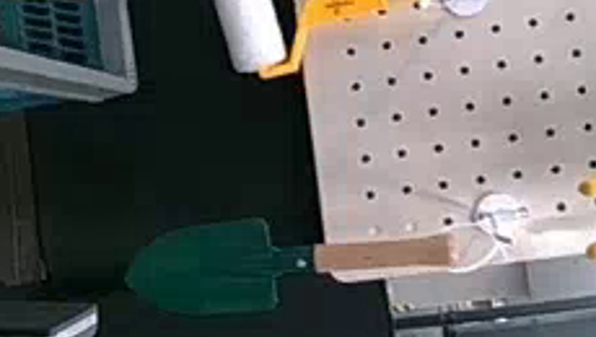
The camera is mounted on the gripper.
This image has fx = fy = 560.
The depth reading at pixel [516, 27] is 17in.
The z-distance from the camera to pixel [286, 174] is 19in.
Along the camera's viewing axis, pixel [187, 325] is 20in out.
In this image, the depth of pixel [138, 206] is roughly 20in.
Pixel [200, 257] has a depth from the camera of 15in.
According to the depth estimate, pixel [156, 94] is 19in from the camera.
